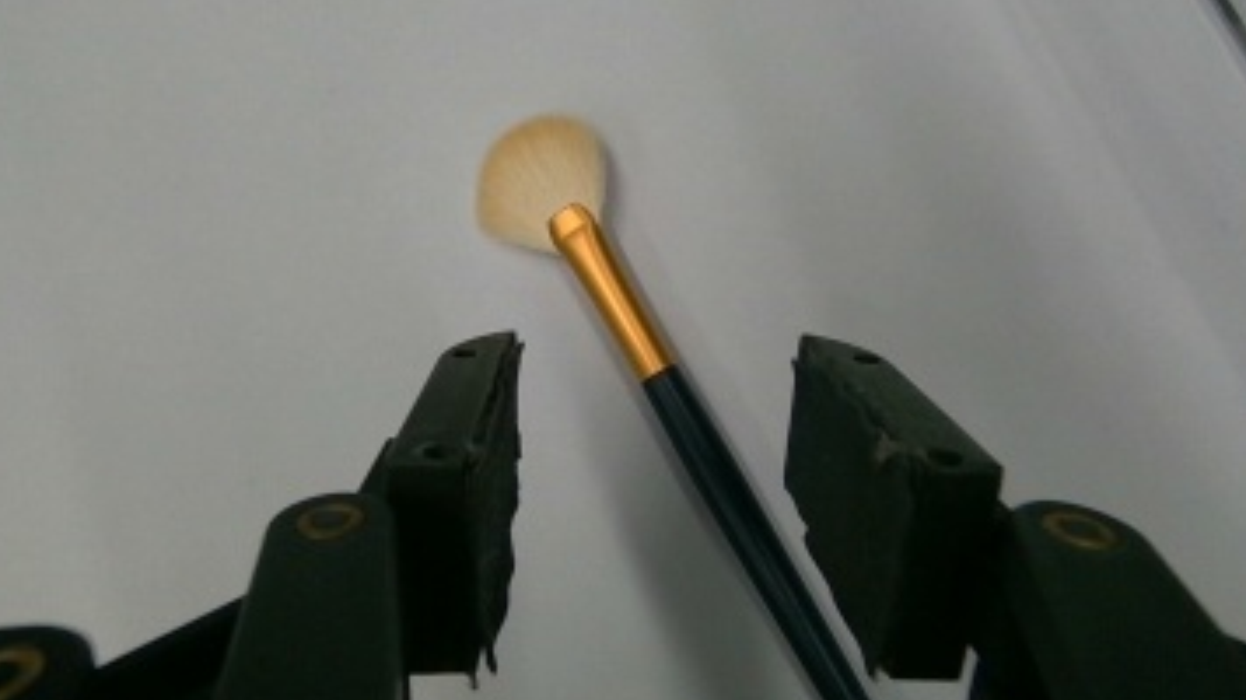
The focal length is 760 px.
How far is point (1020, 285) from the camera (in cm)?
13.7
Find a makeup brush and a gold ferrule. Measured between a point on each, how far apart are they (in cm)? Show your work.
Makeup brush: pixel (540, 180), depth ≈ 14.1 cm
Gold ferrule: pixel (579, 239), depth ≈ 14.0 cm
Difference across the image ≈ 1.3 cm
Depth difference = 14.1 - 14.0 = 0.1 cm
Total distance = √(difference across the image² + depth difference²) = √(1.3² + 0.1²) = 1.3 cm
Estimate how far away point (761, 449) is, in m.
0.136
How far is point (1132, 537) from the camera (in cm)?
6.5
